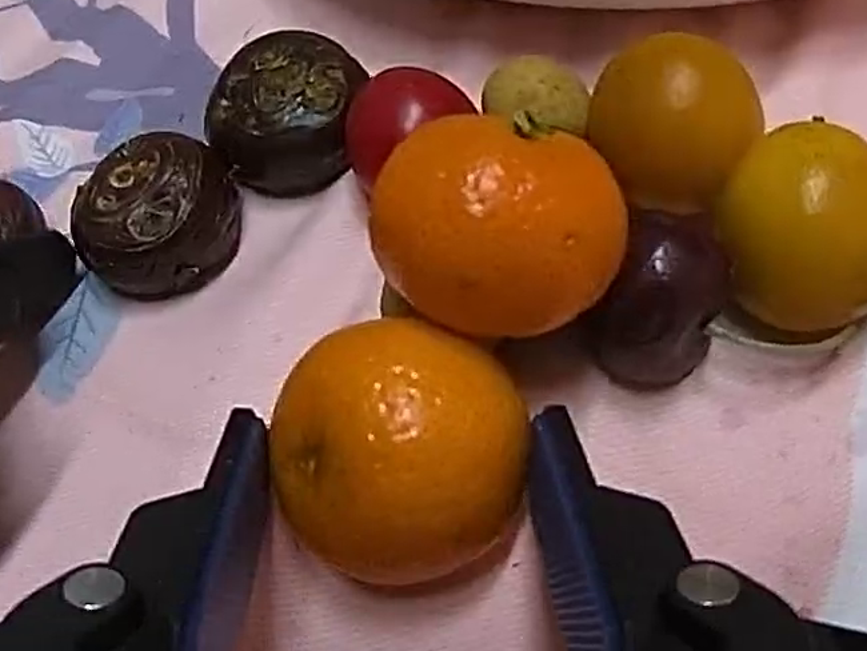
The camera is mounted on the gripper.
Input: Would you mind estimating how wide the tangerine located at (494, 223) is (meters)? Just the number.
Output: 0.037
